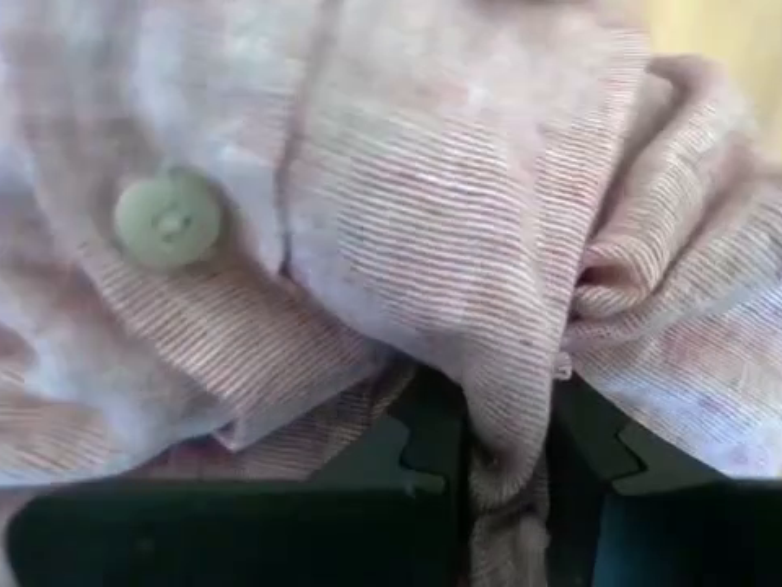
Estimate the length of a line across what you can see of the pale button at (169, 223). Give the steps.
Actual span ≈ 1.5 cm
Edge pixels: (155, 176), (183, 266)
Span in the image = √((183 − 155)² + (266 − 176)²) = 94 px
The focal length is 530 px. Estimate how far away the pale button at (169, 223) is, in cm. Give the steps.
Distance = focal length × actual span / span in the image = 530 × 1.5 / 94 = 8.5 cm
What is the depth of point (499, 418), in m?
0.081
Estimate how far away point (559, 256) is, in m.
0.089
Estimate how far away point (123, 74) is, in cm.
8.6
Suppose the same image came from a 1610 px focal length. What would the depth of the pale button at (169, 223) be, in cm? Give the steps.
Distance = focal length × actual span / span in the image = 1610 × 1.5 / 94 = 25.7 cm
